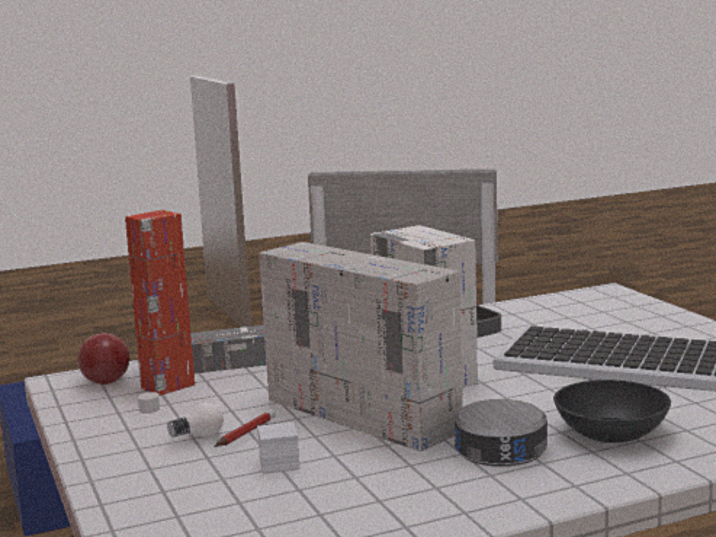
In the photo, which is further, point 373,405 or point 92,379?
point 92,379

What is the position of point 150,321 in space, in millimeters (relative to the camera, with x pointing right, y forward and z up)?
(-220, 1182, -56)

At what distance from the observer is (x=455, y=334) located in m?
1.033

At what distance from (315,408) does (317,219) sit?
138.7 cm

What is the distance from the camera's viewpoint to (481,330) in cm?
135.0

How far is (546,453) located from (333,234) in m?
1.531

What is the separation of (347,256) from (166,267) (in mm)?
209

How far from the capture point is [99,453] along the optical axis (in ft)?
3.467

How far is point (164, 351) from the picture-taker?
3.926 ft

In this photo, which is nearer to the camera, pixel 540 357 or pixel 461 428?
pixel 461 428

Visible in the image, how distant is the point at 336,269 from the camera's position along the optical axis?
3.462ft

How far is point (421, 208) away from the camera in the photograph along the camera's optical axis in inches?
96.66

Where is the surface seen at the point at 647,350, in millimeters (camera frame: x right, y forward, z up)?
(322, 1222, -92)

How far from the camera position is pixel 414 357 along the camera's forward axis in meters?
1.003

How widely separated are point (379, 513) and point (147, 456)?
25.6cm

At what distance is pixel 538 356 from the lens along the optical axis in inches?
48.01

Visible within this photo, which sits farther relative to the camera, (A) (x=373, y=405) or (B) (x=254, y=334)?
(B) (x=254, y=334)
